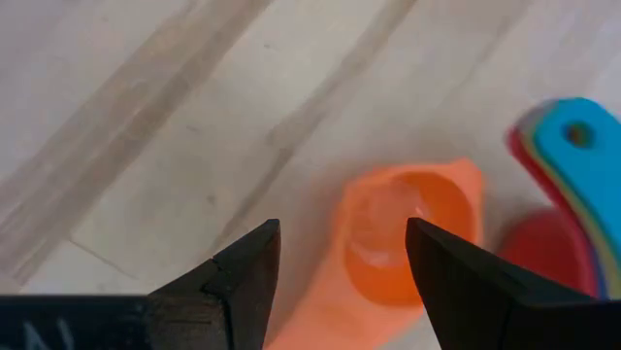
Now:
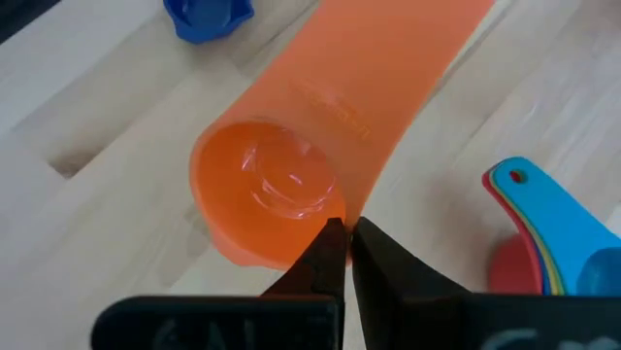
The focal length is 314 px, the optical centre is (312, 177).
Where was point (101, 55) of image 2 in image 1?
out of view
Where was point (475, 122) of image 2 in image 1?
[487, 42]
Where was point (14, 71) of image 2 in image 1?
out of view
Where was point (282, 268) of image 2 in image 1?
moved
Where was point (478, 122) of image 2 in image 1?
[491, 43]
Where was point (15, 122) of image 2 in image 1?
out of view
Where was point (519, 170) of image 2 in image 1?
[580, 123]
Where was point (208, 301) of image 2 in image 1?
on the gripper
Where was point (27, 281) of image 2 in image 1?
out of view
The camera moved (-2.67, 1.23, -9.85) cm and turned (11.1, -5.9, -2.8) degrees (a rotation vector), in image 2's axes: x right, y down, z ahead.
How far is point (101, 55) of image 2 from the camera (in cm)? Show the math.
Same point in image 1: out of view, so can't triangulate
Depth: about 21.2 cm
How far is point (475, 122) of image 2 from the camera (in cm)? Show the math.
Same point in image 1: (487, 42)
Lens distortion: small
Without the rotation = (487, 42) rotated by (-11.1, 5.9, 2.8) degrees = (525, 112)
Disparity in x = 525 - 475 = 50 px
Pixels from centre = 525 - 312 = 213 px
Depth = (focal length * move right - pixels from centre * move ahead) / disparity = (314 * (-2.67) - 213 * (-9.85)) / 50 = (-838.38 - (-2098.05)) / 50 = 1259.67 / 50 = 25.2 cm
